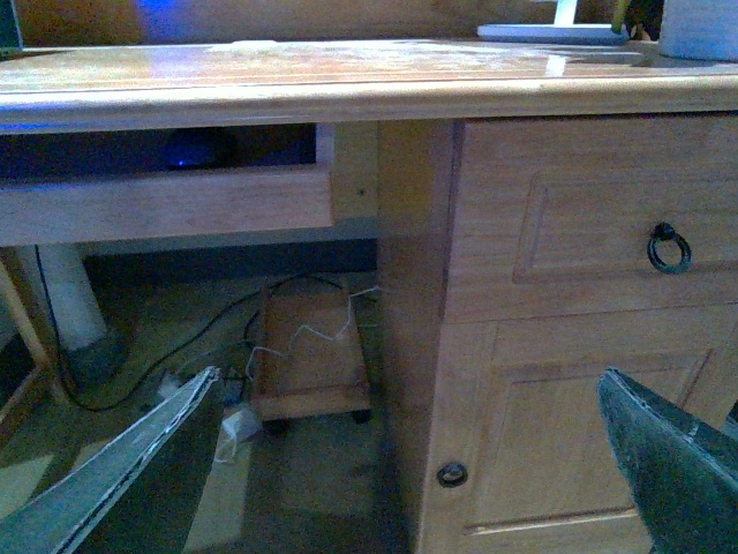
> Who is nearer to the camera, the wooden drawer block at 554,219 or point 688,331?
The wooden drawer block at 554,219
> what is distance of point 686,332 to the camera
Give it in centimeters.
51 cm
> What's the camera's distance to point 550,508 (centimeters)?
66 cm
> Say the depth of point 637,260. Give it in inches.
18 in
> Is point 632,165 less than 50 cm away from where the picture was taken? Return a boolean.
True
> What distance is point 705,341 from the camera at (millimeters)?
523 mm
